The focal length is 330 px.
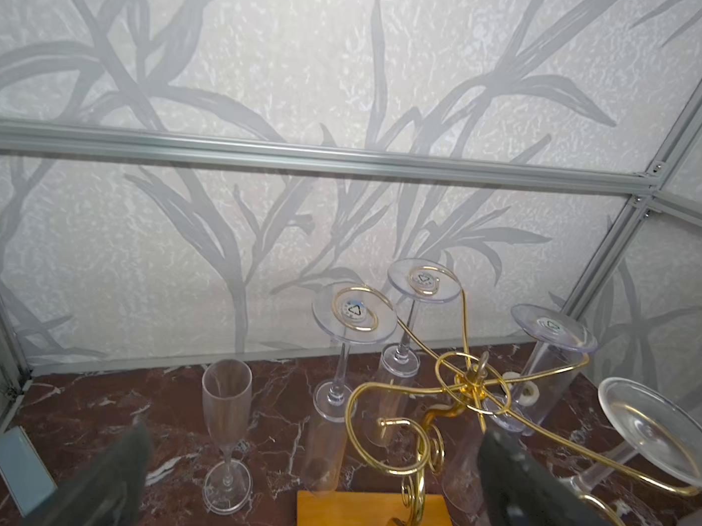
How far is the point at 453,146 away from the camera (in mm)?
602

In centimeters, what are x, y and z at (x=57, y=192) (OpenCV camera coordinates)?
(-42.0, -9.4, 42.9)

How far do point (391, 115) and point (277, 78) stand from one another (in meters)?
0.187

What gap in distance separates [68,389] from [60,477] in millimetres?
146

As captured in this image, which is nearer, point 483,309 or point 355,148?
point 355,148

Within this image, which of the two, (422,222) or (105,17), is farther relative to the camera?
(422,222)

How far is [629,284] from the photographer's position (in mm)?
819

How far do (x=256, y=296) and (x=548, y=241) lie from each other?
64.3 centimetres

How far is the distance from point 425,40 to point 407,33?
0.029 metres

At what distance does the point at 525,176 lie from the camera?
638 mm

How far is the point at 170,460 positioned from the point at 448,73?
27.13 inches

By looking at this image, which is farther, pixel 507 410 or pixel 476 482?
pixel 476 482

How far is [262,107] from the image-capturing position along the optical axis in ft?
1.537

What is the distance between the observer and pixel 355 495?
476 mm

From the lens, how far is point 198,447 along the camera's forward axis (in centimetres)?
49.3

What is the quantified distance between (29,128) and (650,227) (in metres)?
1.092

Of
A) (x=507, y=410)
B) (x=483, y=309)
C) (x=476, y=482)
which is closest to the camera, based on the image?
(x=507, y=410)

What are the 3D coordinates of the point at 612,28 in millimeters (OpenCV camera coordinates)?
(410, -351, 582)

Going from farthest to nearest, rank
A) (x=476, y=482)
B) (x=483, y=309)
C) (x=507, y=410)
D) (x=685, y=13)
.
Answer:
(x=483, y=309), (x=685, y=13), (x=476, y=482), (x=507, y=410)

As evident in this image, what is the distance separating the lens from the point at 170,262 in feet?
1.765

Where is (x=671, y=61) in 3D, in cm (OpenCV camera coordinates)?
(54.8, -32.9, 64.6)

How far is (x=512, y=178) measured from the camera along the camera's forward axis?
0.628 metres

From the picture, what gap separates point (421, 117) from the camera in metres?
0.557
